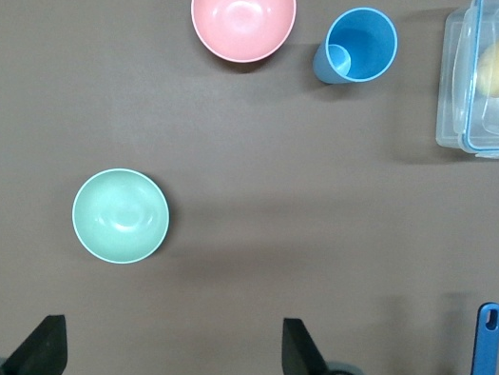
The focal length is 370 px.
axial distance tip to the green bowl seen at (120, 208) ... 40.2 centimeters
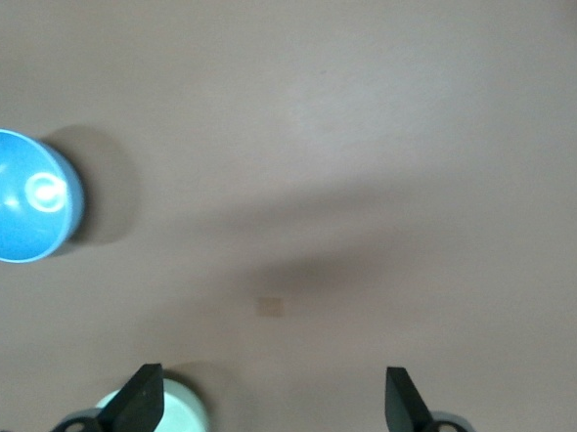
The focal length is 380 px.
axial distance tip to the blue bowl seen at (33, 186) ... 26.3 centimeters
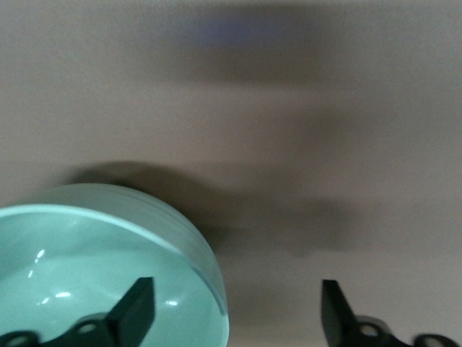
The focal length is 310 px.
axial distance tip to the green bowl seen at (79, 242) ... 2.0 centimeters
